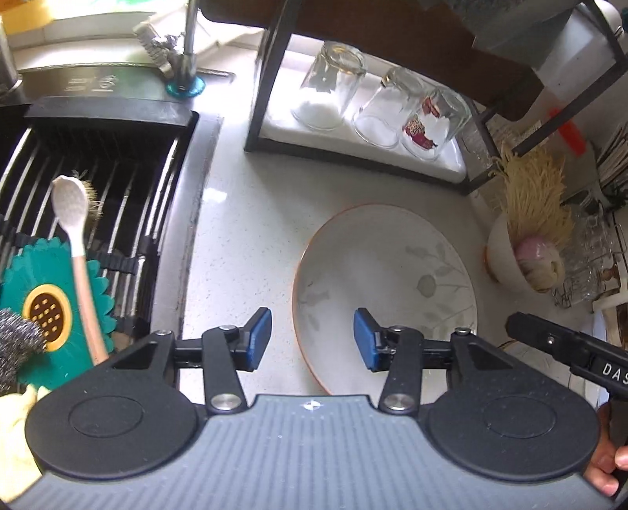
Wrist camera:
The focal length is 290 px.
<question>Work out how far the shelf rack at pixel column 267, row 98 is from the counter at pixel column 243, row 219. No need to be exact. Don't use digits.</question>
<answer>ten centimetres</answer>
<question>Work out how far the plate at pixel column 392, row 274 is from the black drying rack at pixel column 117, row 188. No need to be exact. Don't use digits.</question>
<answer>thirty-two centimetres</answer>
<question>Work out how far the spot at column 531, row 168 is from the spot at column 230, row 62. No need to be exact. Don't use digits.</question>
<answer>thirty-eight centimetres</answer>
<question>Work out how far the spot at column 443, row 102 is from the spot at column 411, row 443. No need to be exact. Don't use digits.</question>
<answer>thirty-four centimetres</answer>
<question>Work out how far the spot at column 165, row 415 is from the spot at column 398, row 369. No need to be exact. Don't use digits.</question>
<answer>six centimetres</answer>
